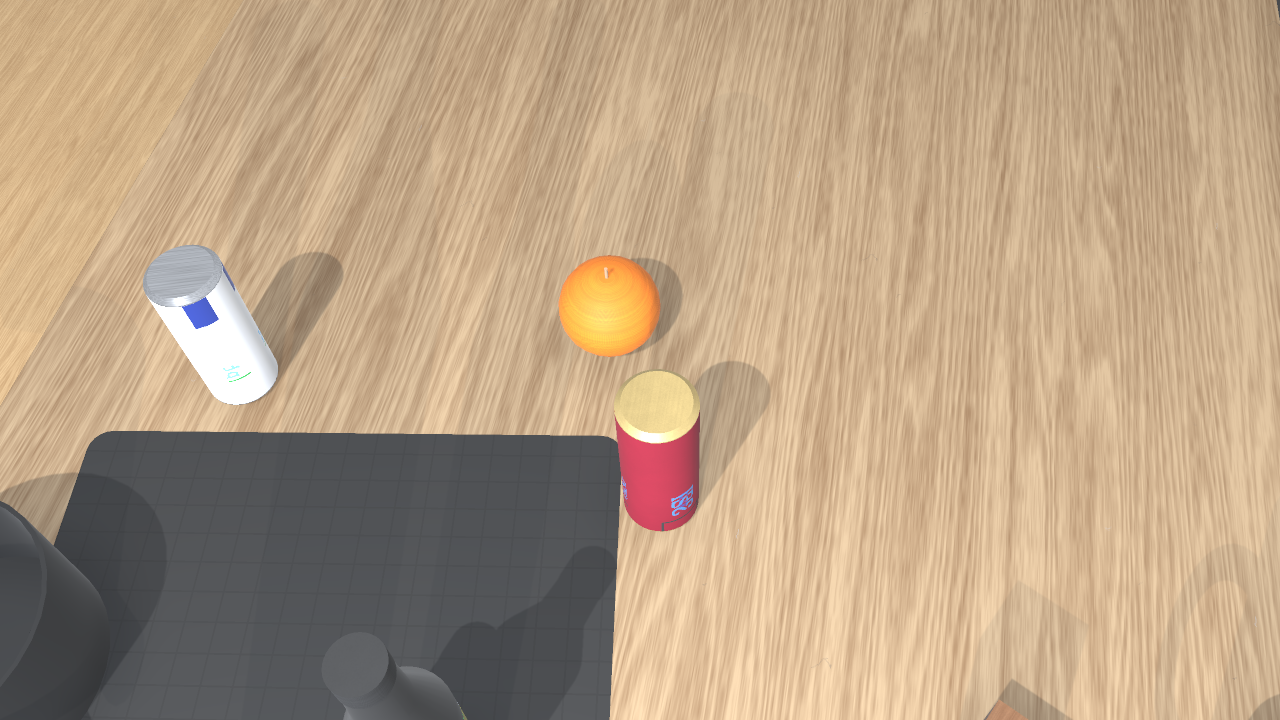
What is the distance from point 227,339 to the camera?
79.3cm

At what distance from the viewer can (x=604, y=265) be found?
2.726 ft

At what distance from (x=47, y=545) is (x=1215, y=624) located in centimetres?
75.2

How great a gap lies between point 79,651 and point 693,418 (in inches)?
16.37

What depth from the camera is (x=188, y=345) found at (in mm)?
789

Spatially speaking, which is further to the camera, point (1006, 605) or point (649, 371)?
point (1006, 605)

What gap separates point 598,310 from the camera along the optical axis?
81.6cm

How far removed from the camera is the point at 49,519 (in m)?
0.810

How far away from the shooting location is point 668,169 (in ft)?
3.201

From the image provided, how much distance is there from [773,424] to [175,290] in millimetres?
427

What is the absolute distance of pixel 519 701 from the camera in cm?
72.4

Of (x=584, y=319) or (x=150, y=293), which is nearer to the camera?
(x=150, y=293)

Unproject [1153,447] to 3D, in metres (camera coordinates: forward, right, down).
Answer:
(0.809, 0.369, 0.063)

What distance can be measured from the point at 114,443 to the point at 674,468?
436 millimetres

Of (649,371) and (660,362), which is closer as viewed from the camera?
(649,371)

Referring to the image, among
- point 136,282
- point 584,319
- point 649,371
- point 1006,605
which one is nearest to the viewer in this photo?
point 649,371

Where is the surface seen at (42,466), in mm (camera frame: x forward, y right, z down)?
(835, -443, 79)

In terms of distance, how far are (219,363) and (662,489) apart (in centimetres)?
33.6

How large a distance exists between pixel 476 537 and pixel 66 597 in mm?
259

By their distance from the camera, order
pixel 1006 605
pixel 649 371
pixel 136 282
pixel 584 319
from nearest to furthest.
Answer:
pixel 649 371 → pixel 1006 605 → pixel 584 319 → pixel 136 282

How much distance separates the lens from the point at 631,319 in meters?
0.820

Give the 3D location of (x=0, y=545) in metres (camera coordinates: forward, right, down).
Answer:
(0.775, -0.440, 0.128)

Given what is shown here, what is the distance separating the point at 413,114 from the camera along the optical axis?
1025 mm
